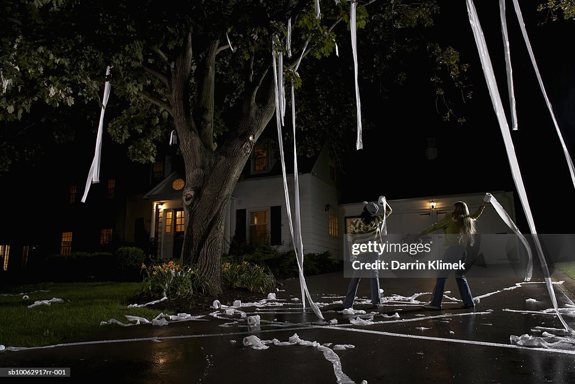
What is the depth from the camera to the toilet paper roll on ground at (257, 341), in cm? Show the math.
Edge pixels: (243, 339), (268, 346)
True span across the line of sight ≈ 26.5 cm
Span in pixels = √((268 − 243)² + (346 − 339)²) = 26 px
Focal length ≈ 440 px
Depth = focal length × true span ÷ span in pixels = 440 × 26.5 ÷ 26 = 448.5 cm
